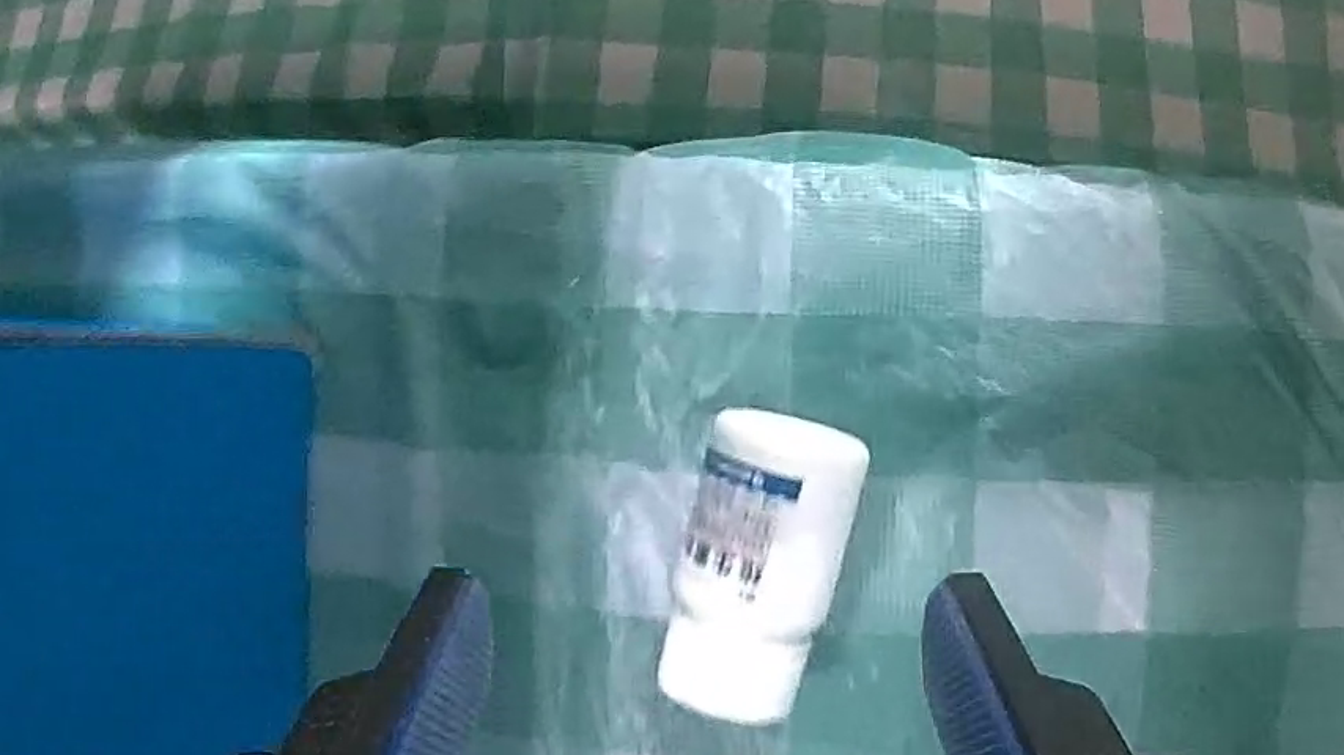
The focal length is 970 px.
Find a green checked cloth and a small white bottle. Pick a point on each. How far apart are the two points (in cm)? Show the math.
Green checked cloth: at (1292, 592), depth ≈ 16.0 cm
Small white bottle: at (762, 560), depth ≈ 15.0 cm
Offset across the image ≈ 10.7 cm
Depth offset = 16.0 - 15.0 = 1.0 cm
Total distance = √(offset across the image² + depth offset²) = √(10.7² + 1.0²) = 10.7 cm
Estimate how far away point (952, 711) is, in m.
0.102
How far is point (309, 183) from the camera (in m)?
0.187
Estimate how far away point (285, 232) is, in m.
0.189
